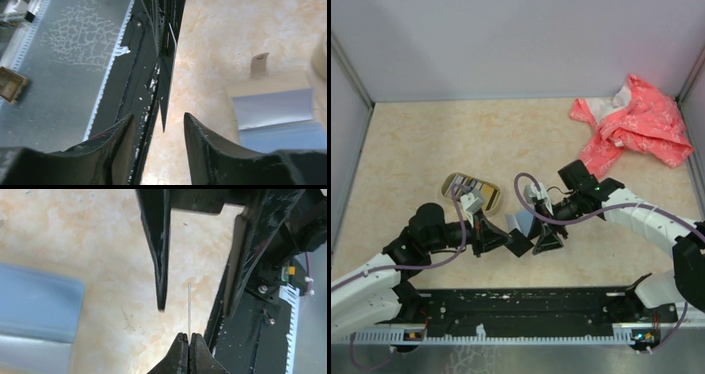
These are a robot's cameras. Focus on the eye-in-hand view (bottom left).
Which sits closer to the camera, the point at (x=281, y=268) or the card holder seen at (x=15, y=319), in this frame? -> That would be the card holder seen at (x=15, y=319).
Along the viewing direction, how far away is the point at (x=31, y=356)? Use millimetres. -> The depth is 264 millimetres.
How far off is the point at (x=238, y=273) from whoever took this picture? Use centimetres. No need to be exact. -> The depth is 18 centimetres.
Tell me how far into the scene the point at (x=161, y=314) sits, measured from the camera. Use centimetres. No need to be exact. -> It's roughly 35 centimetres from the lens.
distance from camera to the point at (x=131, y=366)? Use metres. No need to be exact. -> It's about 0.30 metres away.
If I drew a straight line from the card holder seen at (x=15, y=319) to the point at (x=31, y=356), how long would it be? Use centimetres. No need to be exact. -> I get 4 centimetres.
